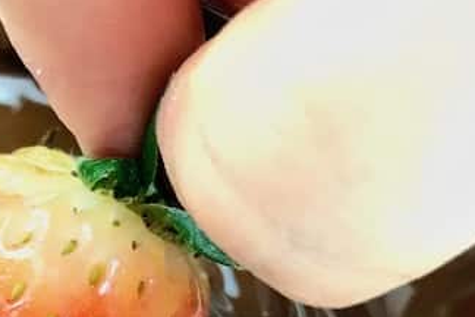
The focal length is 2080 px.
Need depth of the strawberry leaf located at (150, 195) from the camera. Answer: From the lens, the strawberry leaf located at (150, 195) is about 7.0 inches away.
